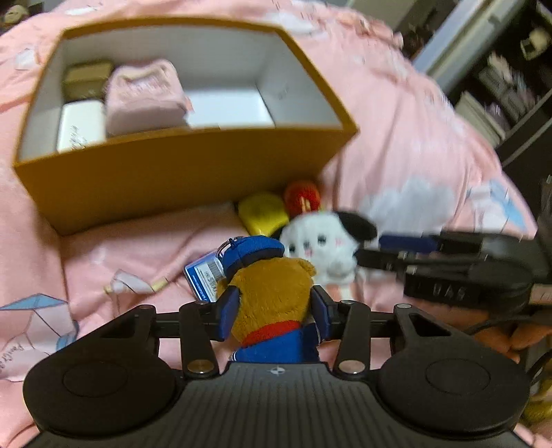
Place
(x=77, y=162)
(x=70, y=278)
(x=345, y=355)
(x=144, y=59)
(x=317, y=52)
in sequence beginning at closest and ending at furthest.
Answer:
1. (x=345, y=355)
2. (x=77, y=162)
3. (x=70, y=278)
4. (x=144, y=59)
5. (x=317, y=52)

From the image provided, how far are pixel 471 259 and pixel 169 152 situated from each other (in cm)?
21.9

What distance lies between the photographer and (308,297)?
0.132 m

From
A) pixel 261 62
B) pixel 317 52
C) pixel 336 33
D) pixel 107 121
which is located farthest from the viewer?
pixel 336 33

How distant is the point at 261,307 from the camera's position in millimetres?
127

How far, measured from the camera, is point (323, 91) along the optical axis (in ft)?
0.861

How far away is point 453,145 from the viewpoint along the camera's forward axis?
276 millimetres

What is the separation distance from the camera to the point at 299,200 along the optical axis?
0.882 feet

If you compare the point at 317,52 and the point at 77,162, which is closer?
the point at 77,162

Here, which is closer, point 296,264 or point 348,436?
point 348,436

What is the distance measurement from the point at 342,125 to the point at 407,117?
122 mm

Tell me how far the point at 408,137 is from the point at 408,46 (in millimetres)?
4378

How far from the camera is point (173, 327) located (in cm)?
8.6

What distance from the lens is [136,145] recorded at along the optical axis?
0.139 metres

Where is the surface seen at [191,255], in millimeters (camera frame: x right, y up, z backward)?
(-81, -26, -228)

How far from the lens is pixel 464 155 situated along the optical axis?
27.2 cm

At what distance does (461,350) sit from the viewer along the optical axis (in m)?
0.055

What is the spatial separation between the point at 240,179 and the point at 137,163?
0.338 ft

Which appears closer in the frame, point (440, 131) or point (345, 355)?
point (345, 355)

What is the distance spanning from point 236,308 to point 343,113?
0.223m

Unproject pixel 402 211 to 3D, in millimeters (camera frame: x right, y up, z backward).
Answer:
(135, 17, -259)

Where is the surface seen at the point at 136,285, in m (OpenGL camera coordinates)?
(-0.115, -0.047, -0.180)

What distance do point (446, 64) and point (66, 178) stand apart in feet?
8.069
